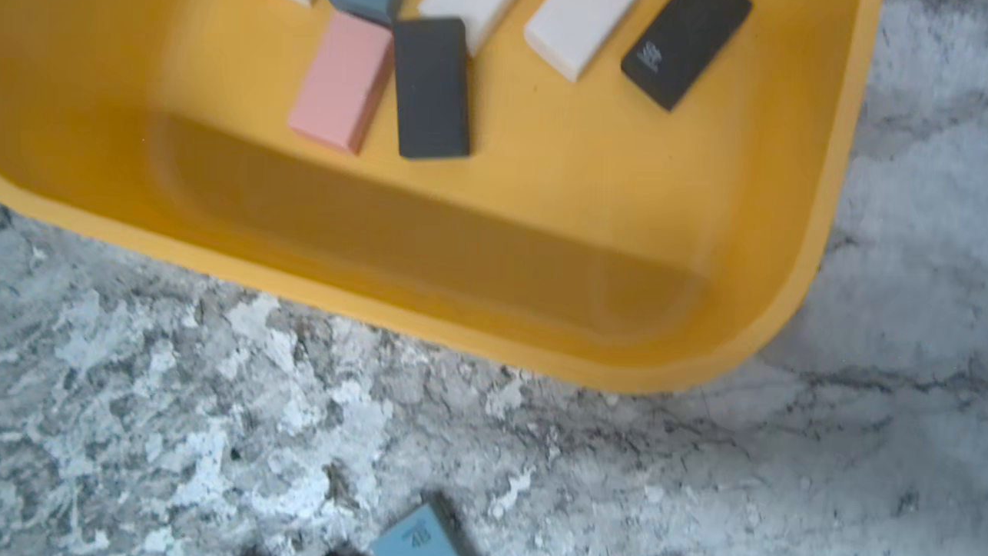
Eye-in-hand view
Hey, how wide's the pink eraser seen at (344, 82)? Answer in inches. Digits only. 1.1
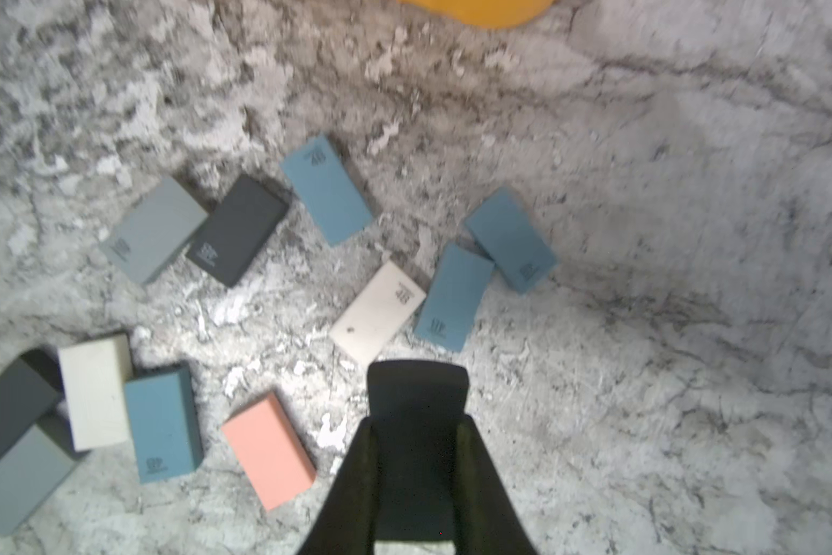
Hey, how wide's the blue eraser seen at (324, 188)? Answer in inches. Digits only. 0.9
